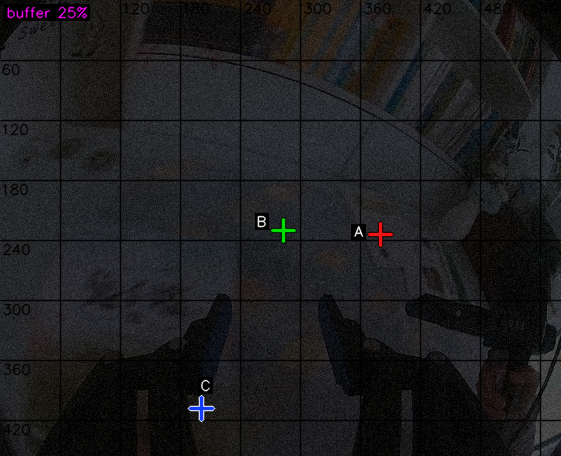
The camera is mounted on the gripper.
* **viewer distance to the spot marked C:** 113 millimeters
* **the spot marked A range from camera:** 420 millimeters
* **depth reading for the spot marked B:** 330 millimeters
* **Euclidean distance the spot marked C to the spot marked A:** 407 millimeters
